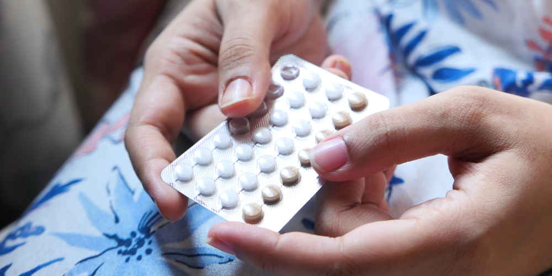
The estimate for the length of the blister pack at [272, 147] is 0.073 metres.
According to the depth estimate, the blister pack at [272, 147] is 0.178 metres from the camera.
